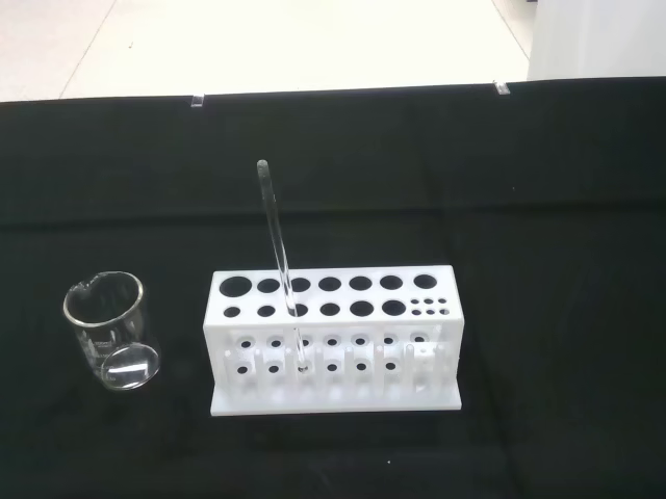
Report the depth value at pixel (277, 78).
~9.1 feet.
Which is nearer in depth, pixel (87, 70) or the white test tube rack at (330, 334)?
The white test tube rack at (330, 334).
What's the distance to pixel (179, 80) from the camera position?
~9.0 feet.
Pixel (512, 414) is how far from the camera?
~1.9 feet.
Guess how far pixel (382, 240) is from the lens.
~2.5 feet.
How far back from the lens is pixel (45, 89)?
~8.9 feet.
